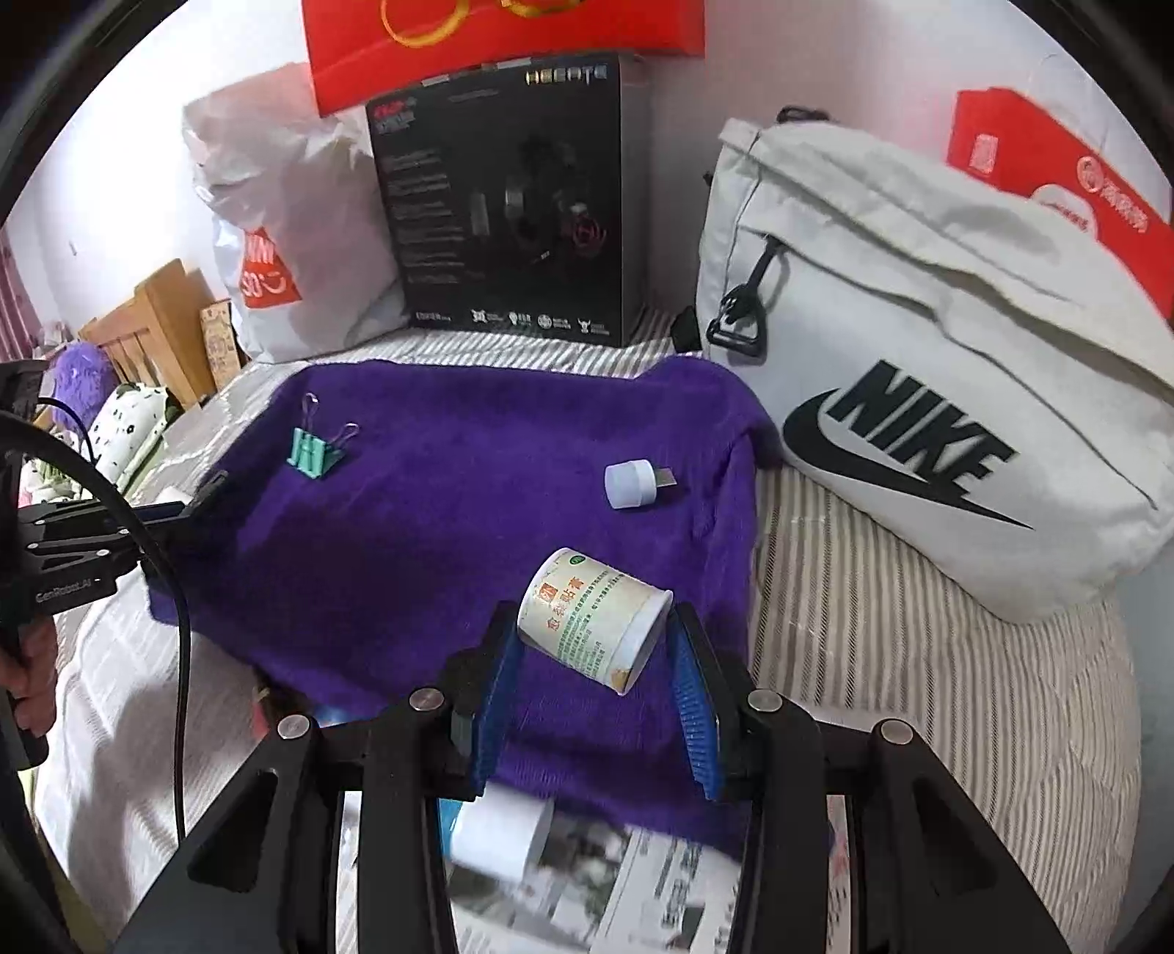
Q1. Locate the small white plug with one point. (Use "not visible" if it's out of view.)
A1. x=631, y=484

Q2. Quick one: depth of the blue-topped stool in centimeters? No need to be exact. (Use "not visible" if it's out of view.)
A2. not visible

